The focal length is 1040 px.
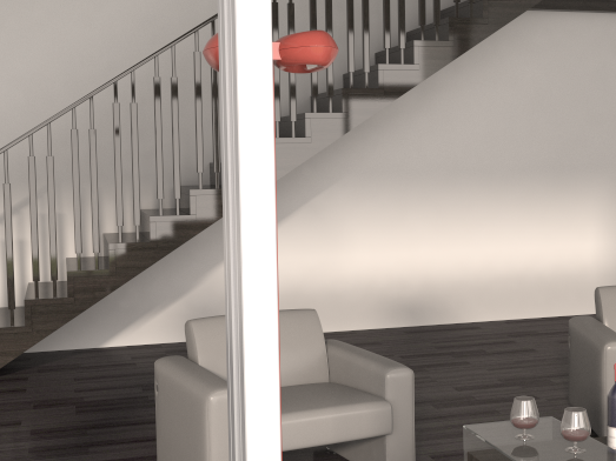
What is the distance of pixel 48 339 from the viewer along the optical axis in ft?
26.8

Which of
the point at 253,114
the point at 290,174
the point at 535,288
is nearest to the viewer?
the point at 253,114

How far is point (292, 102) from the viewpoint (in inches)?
293

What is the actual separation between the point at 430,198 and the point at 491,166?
619 millimetres

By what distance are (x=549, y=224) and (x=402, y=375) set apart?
487cm

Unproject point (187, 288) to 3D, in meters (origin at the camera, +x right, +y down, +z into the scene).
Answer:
(-0.94, 0.46, 8.37)

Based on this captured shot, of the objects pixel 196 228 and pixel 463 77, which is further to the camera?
pixel 463 77

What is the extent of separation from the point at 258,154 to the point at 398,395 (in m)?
3.08

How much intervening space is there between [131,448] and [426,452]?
1.49 m

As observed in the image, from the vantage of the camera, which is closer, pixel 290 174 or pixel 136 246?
pixel 136 246

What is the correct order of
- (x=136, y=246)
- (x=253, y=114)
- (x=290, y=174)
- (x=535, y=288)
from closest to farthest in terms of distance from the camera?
1. (x=253, y=114)
2. (x=136, y=246)
3. (x=290, y=174)
4. (x=535, y=288)

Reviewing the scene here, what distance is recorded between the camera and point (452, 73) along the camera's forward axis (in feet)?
28.7

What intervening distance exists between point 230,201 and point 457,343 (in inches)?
254

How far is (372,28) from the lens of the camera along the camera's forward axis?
28.1 feet

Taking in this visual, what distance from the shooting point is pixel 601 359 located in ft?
16.5

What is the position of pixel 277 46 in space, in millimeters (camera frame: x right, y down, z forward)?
(-79, -483, 2750)

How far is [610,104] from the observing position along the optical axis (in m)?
9.10

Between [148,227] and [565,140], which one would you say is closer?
[148,227]

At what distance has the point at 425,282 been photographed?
8815 millimetres

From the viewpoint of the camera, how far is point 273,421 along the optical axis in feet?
5.36

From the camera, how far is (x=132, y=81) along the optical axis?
23.7ft

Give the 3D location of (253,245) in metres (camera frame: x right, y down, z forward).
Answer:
(-0.08, 0.02, 1.61)

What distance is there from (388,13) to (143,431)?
3554mm
